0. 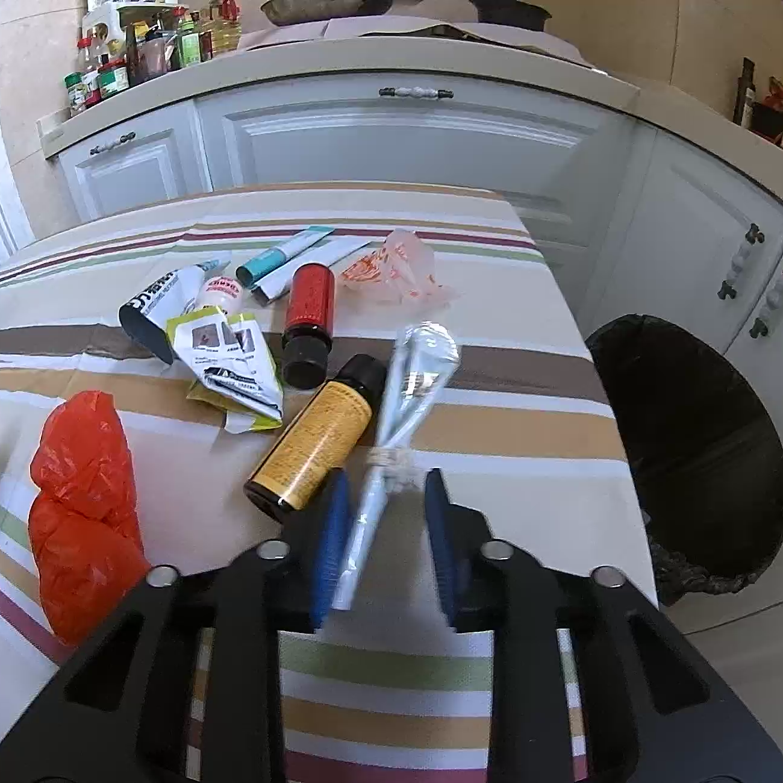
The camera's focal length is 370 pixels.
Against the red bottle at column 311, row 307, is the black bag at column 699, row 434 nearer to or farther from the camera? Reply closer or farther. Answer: farther
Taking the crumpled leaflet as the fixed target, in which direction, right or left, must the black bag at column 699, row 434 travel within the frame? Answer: left
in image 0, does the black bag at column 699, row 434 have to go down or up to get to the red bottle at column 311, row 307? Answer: up
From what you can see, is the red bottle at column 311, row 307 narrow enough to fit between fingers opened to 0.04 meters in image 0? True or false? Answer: true
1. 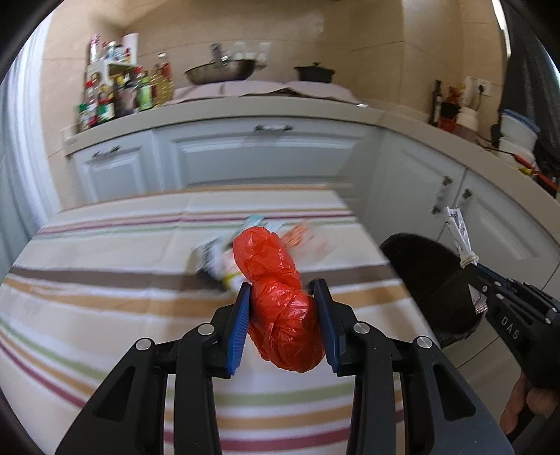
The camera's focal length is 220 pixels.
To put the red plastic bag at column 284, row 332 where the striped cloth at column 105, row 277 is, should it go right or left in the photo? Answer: left
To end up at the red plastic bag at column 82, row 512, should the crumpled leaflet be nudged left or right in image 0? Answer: left
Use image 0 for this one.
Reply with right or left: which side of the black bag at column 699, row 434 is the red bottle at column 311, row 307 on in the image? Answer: left
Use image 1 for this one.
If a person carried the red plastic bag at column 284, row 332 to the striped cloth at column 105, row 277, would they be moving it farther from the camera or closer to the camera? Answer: farther
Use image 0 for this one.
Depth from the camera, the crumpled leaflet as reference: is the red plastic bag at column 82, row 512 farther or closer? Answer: closer
